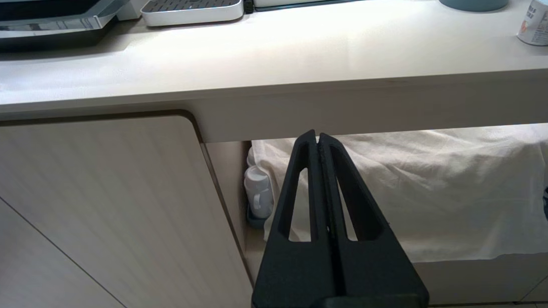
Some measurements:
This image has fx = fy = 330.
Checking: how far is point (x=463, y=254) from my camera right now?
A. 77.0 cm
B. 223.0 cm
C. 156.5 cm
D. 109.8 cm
A
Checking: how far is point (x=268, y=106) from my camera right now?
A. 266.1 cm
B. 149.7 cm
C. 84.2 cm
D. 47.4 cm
D
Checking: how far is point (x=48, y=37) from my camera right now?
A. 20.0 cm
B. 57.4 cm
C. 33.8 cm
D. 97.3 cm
B
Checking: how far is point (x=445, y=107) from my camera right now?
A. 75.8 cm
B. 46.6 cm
B
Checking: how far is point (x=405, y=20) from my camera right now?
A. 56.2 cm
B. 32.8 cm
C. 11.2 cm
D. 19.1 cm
A
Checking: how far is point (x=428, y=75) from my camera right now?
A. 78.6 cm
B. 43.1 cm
B
